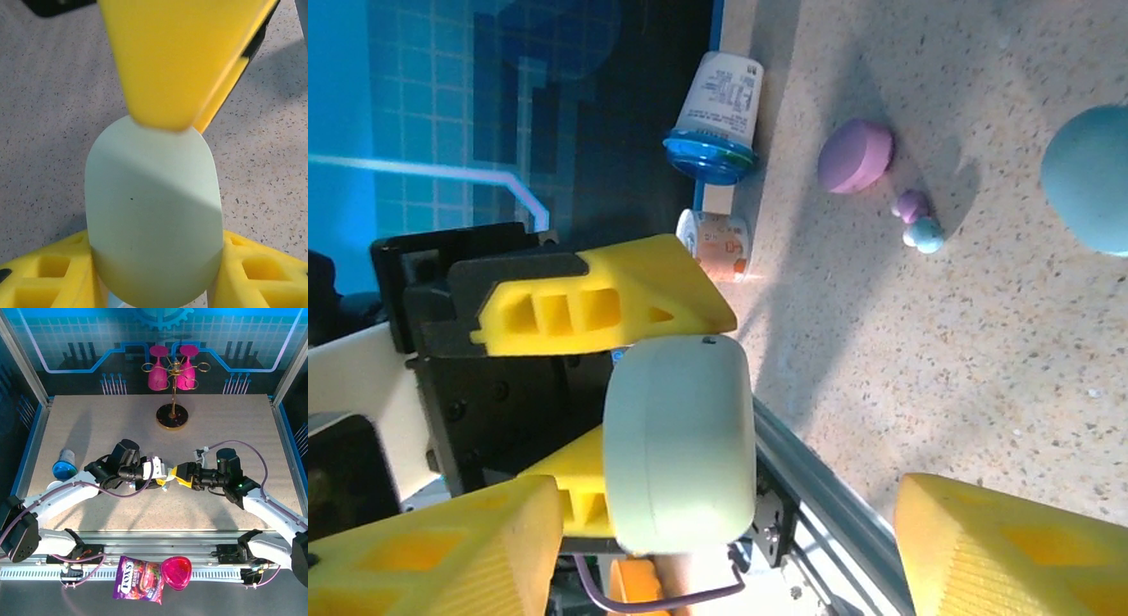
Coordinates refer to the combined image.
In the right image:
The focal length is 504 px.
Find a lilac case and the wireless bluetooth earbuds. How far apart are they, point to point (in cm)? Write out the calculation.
Lilac case: at (855, 155), depth ≈ 32.1 cm
Wireless bluetooth earbuds: at (910, 206), depth ≈ 29.1 cm
Gap in the image plane ≈ 4.5 cm
Depth gap = 32.1 − 29.1 = 3.0 cm
Distance = √(gap in the image plane² + depth gap²) = √(4.5² + 3.0²) = 5.4 cm
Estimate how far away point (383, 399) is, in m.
0.148
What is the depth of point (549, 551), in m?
0.089
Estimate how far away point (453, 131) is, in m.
0.627
